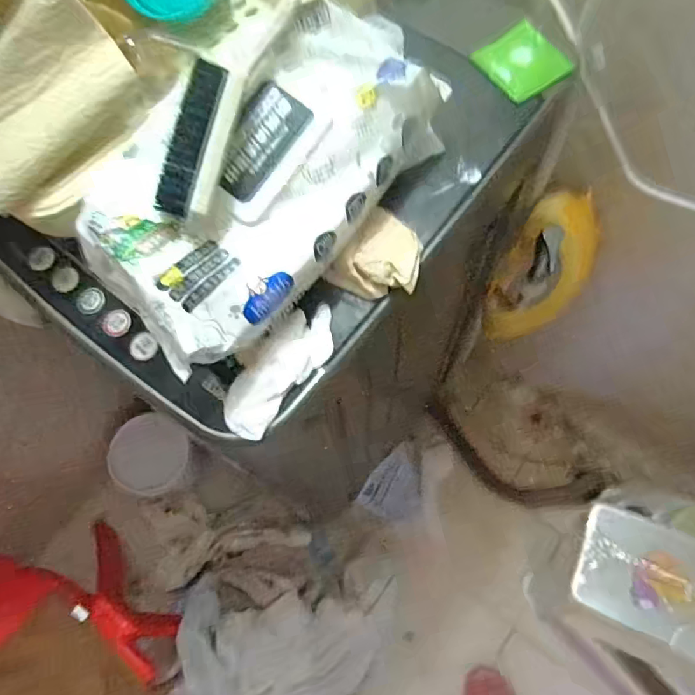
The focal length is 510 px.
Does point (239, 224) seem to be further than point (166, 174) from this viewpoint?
Yes

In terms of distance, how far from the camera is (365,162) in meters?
0.359

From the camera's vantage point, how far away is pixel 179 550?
1.104 m

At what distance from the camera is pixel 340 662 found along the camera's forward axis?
3.171 feet

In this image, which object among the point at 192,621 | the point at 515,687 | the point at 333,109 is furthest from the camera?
the point at 515,687

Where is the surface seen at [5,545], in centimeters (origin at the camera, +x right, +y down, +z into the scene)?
(-66.5, 38.5, 99.1)

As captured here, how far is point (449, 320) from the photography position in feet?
3.847

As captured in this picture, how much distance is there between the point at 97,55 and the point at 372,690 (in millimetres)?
1089

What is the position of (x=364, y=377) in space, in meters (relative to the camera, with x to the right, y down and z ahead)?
(0.039, 0.068, 1.169)

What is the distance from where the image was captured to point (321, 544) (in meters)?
1.073

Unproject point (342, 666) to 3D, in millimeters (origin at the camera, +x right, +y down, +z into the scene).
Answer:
(-10, 604, 966)

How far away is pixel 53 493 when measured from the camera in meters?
1.051

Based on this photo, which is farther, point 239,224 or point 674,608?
point 239,224

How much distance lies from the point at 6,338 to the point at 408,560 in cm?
90.5

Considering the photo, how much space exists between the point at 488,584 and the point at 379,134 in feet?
3.380

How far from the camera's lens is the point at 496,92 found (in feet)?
1.450

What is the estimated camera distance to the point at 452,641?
1057mm

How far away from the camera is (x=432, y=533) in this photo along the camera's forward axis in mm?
1107

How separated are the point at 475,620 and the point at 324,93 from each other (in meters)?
1.082

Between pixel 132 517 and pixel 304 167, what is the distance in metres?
0.988

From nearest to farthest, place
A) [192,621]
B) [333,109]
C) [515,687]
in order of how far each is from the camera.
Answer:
1. [333,109]
2. [192,621]
3. [515,687]

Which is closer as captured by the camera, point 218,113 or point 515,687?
point 218,113

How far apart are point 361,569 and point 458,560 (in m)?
0.215
